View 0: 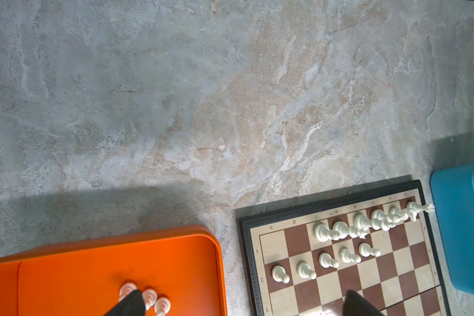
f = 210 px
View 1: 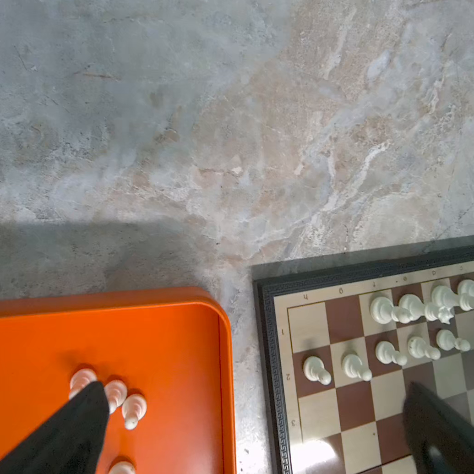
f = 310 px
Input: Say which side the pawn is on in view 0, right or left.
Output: Right.
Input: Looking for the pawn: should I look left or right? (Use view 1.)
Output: Left.
